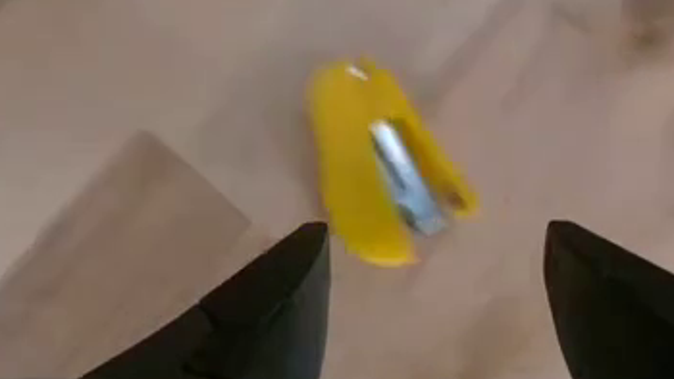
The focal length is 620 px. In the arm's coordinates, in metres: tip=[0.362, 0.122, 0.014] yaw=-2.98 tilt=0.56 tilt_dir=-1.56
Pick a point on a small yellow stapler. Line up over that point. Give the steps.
Small yellow stapler: at (380, 189)
Spot straight below the gripper: (428, 246)
Gap right in the image ≈ -0.012 m
Gap up in the image ≈ 0.010 m
Image right, in the arm's axes = (cos(yaw), sin(yaw)) = (cos(-2.98), sin(-2.98)) = (-0.987, -0.161)
Image up, in the arm's axes = (-sin(yaw), cos(yaw)) = (0.161, -0.987)
Move = gap right × image right + gap up × image up = -0.012 × (-0.987, -0.161) + 0.010 × (0.161, -0.987) = (0.013, -0.008) m
Target = tip + move = (0.362, 0.122) + (0.013, -0.008) = (0.375, 0.114) m
Length of the move = √(0.013² + (-0.008)²) = 0.015 m
Lined up to begin with (within 0.02 m)? 0.015 < 0.02, so yes
